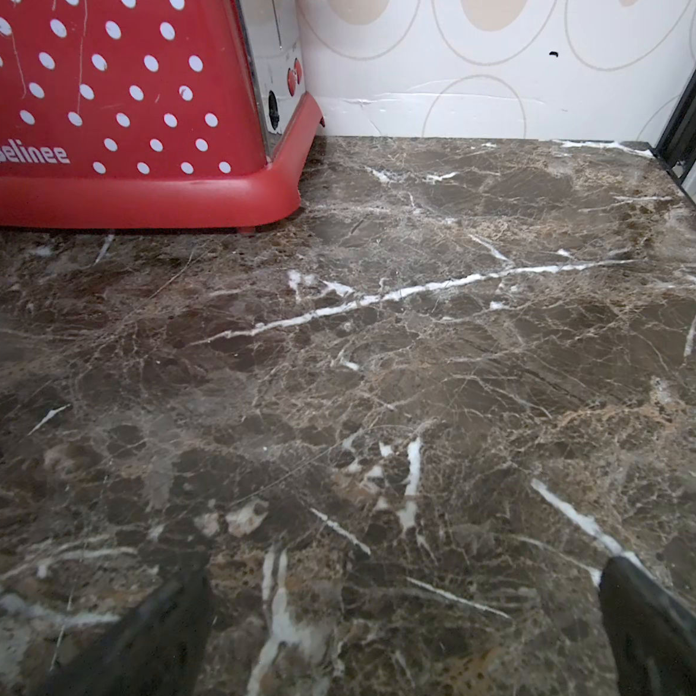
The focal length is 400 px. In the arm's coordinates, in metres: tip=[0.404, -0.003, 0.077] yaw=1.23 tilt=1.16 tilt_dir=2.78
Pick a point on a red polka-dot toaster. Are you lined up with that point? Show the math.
Red polka-dot toaster: pixel (53, 106)
Going straight down, the gripper lands at: (399, 627)
Offset right in the picture ≈ -0.184 m
Offset up in the picture ≈ 0.200 m
Picture right, in the arm's axes = (cos(yaw), sin(yaw)) = (cos(1.23), sin(1.23)) = (0.334, 0.942)
Picture up, in the arm's axes = (-sin(yaw), cos(yaw)) = (-0.942, 0.334)
Move = offset right × picture right + offset up × picture up = -0.184 × (0.334, 0.942) + 0.200 × (-0.942, 0.334) = (-0.250, -0.107) m
New position = tip + move = (0.404, -0.003) + (-0.250, -0.107) = (0.154, -0.110) m
Distance to move = √((-0.250)² + (-0.107)²) = 0.272 m
Lined up (within 0.02 m)? 0.272 ≥ 0.02, so no
